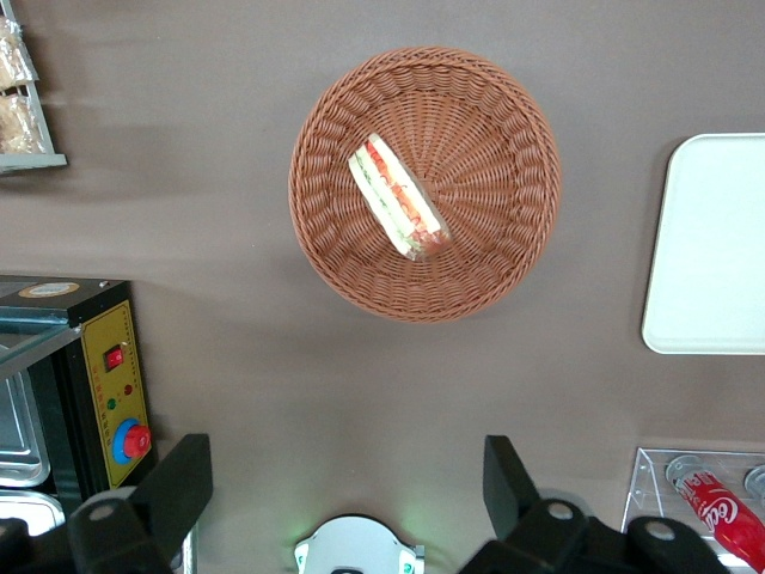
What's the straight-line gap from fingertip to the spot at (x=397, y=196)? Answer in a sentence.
From the fingertips, the distance to the spot at (x=397, y=196) comes to 0.335 m.
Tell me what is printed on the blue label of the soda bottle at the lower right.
The label is red, reading Coca-Cola.
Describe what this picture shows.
Seen from above, a grey surface holds a round woven basket with a wrapped sandwich in it, a pale rectangular tray, a black and yellow appliance, some bagged food on a rack and a cola bottle in a clear container, with dark gripper fingers at the bottom edge.
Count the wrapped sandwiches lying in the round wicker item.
One
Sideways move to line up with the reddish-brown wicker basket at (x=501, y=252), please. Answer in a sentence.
The sideways correction needed to align the end effector with the reddish-brown wicker basket at (x=501, y=252) is 0.151 m to the right.
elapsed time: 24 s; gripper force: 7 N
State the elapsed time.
24 s
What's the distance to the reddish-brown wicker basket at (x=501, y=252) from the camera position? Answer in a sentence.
The reddish-brown wicker basket at (x=501, y=252) appears at a camera distance of 0.547 m.
